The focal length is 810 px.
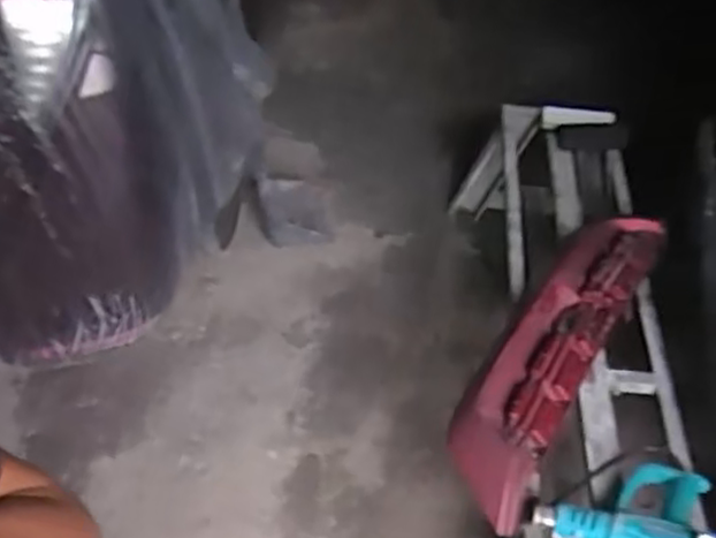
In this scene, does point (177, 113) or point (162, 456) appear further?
point (162, 456)

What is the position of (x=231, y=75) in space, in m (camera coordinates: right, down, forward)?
(-0.202, -0.307, 1.304)

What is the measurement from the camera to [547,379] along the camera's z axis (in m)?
1.278

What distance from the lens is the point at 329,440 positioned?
5.433 ft

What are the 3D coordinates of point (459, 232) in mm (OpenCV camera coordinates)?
(246, -87, 1980)

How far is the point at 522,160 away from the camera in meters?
1.958

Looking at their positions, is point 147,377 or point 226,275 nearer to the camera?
point 147,377

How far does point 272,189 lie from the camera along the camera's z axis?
2069 mm

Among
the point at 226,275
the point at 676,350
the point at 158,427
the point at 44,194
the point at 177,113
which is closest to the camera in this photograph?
the point at 44,194

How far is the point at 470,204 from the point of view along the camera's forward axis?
82.49 inches

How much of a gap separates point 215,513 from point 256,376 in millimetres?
332

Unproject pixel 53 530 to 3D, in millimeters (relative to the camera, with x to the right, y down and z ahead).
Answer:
(-116, 99, 297)

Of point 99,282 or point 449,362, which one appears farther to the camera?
point 449,362

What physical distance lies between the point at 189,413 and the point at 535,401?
0.795 metres

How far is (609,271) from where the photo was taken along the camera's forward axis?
1.481 meters

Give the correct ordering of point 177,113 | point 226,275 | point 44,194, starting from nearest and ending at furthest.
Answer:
point 44,194 → point 177,113 → point 226,275

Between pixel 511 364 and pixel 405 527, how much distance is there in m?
0.419

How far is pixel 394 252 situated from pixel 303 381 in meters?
0.425

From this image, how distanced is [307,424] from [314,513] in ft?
0.661

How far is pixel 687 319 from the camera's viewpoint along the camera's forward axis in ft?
4.682

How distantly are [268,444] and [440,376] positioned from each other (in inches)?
15.54

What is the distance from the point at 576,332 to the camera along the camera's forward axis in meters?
1.385

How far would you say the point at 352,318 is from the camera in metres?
1.869
